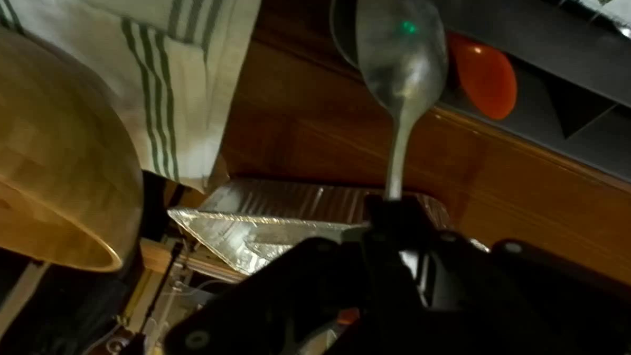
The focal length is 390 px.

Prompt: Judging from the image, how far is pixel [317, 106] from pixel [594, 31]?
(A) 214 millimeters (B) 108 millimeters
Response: (A) 214 millimeters

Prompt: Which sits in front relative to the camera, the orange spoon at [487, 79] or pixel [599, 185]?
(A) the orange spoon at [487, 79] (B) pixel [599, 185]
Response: (A) the orange spoon at [487, 79]

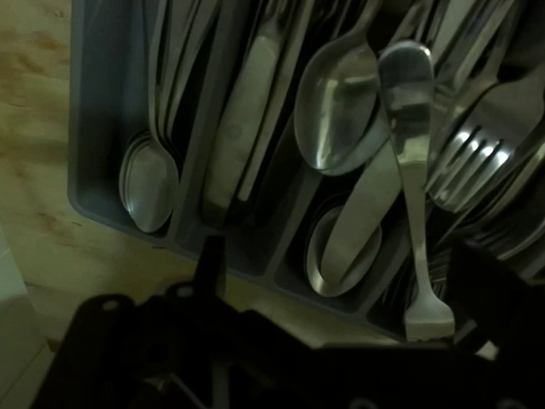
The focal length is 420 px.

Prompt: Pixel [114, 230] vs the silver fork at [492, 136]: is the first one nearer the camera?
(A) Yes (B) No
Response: (B) No

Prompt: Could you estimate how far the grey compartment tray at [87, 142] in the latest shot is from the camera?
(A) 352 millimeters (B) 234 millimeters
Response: (B) 234 millimeters

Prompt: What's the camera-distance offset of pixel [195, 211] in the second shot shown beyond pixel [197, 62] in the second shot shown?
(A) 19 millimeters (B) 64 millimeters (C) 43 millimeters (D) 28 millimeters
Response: (C) 43 millimeters

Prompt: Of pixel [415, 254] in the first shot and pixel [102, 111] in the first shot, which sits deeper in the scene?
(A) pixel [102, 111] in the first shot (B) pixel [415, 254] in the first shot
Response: (A) pixel [102, 111] in the first shot

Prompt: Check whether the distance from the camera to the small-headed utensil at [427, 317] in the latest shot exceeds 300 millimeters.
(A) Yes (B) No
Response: (B) No

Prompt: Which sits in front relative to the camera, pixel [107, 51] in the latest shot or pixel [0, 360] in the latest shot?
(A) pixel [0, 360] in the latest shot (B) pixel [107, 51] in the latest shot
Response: (B) pixel [107, 51] in the latest shot

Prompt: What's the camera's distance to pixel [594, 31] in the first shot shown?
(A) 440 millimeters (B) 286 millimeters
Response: (B) 286 millimeters

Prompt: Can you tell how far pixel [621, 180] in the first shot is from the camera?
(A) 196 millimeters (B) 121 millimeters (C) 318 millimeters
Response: (C) 318 millimeters

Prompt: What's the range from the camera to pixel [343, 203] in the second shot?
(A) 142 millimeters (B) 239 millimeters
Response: (B) 239 millimeters

